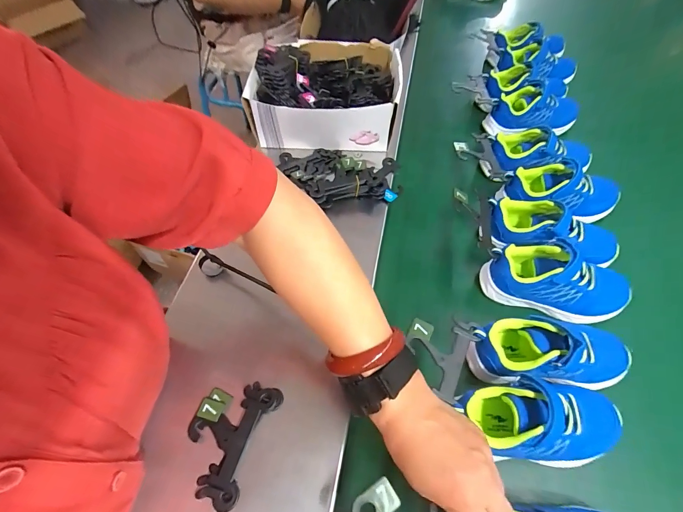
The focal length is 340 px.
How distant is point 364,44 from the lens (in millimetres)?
609

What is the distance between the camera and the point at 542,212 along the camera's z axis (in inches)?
18.39

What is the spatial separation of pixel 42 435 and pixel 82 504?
60 mm

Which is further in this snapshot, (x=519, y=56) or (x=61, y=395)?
(x=519, y=56)

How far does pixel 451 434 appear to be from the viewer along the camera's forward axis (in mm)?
260

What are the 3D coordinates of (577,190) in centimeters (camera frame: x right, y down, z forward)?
(33.3, -9.3, 48.0)

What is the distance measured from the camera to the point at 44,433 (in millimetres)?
187

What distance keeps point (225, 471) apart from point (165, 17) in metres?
1.478

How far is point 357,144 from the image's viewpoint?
0.571m

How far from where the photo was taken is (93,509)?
0.718ft

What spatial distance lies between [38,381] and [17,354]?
0.020 metres

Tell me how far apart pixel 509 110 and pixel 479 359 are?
0.452 metres

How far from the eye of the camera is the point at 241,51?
41.25 inches

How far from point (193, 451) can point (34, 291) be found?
0.252m

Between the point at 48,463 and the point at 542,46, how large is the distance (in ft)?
3.002

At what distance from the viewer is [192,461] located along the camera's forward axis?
1.139ft

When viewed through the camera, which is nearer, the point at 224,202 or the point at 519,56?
the point at 224,202

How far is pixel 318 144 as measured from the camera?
575 millimetres

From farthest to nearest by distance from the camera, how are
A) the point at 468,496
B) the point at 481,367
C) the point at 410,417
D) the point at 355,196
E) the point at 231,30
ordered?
the point at 231,30 → the point at 355,196 → the point at 481,367 → the point at 410,417 → the point at 468,496

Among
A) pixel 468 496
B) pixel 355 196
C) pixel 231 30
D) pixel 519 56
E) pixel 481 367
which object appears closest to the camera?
pixel 468 496

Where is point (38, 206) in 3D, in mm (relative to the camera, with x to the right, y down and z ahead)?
(-153, -25, 172)

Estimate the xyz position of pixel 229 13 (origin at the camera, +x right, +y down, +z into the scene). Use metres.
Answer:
(-0.329, -0.713, 0.999)

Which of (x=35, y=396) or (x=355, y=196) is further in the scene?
(x=355, y=196)
